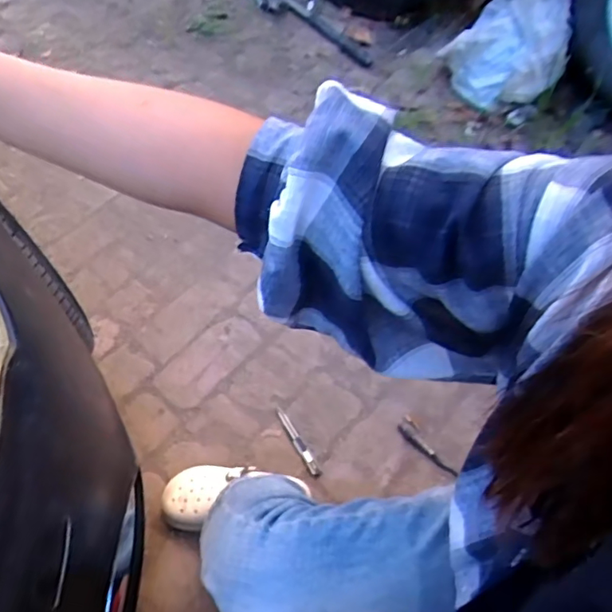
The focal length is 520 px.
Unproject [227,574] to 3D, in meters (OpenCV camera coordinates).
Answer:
(-0.069, 0.234, 0.452)

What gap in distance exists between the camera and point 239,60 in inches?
63.44

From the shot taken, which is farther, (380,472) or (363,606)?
(380,472)

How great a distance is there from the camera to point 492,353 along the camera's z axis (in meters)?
0.385

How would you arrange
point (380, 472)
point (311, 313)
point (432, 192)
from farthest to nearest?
point (380, 472)
point (311, 313)
point (432, 192)

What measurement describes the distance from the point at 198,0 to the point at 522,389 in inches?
76.58

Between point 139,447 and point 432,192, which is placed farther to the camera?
point 139,447

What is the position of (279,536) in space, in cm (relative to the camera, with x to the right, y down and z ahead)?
(-2.4, 20.6, 46.3)

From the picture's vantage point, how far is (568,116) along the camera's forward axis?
134.2 cm

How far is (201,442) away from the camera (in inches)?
38.01

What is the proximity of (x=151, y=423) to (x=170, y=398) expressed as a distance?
0.059 metres

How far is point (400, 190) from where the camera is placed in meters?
0.301

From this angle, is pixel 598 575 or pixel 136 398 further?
pixel 136 398

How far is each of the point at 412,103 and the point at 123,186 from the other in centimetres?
129.1

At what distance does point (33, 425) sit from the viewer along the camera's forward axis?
418 millimetres

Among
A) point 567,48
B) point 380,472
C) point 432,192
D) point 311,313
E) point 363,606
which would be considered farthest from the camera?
point 567,48

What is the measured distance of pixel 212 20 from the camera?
1.734 meters

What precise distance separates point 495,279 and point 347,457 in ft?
2.416

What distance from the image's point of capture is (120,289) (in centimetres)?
117.0

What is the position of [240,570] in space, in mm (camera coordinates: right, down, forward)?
(-56, 226, 442)

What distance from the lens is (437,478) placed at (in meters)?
0.953

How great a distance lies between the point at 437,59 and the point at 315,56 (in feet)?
1.257

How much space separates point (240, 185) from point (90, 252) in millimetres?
954
